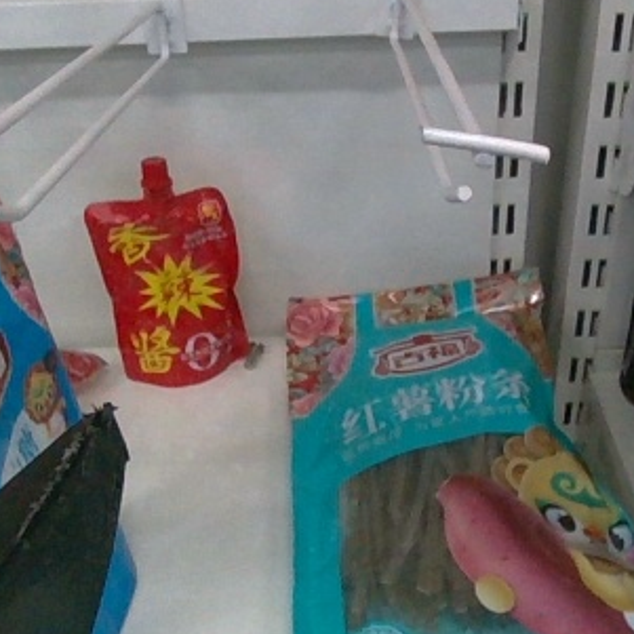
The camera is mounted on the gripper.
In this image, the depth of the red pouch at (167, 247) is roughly 592 mm.
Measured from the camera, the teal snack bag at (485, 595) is 417 mm away.
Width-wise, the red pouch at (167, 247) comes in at 94 mm.
